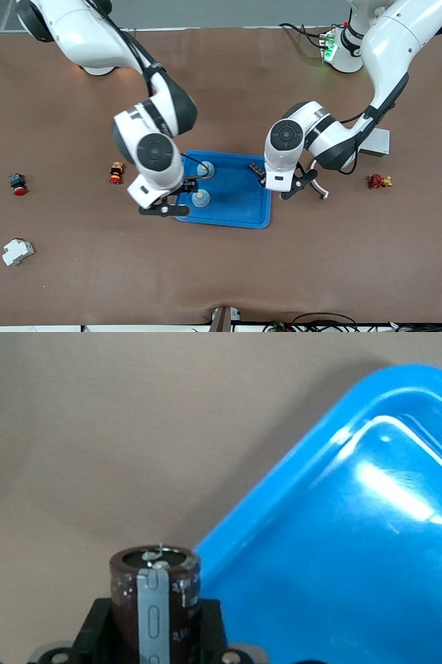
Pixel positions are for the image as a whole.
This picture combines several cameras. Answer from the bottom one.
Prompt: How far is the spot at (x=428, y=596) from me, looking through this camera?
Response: 262 millimetres

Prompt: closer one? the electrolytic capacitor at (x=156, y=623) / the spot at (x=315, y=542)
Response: the electrolytic capacitor at (x=156, y=623)

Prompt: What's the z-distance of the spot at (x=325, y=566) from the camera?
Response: 260 millimetres

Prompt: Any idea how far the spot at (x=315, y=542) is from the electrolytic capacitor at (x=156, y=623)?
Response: 143 millimetres

